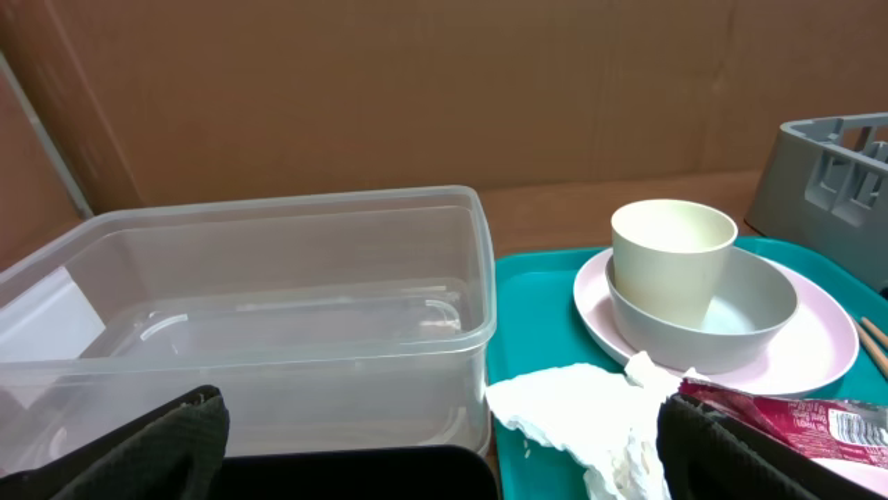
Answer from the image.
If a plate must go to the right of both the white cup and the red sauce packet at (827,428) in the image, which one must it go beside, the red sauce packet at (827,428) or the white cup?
The red sauce packet
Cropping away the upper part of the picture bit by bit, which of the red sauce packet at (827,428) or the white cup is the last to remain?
The red sauce packet
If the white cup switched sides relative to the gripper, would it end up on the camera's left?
Yes
